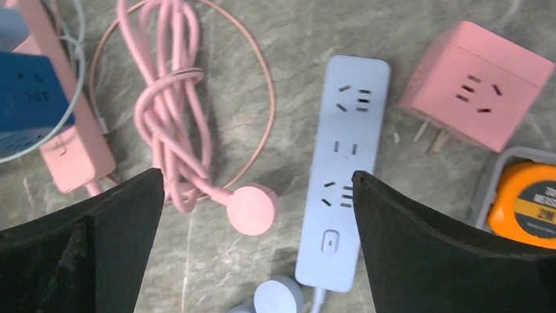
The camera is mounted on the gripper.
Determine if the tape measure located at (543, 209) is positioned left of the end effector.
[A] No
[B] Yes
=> A
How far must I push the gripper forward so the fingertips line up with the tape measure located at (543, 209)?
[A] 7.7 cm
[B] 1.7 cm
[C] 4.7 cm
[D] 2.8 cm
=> D
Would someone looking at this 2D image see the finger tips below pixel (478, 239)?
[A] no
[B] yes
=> A
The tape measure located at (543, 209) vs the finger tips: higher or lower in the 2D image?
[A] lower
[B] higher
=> A
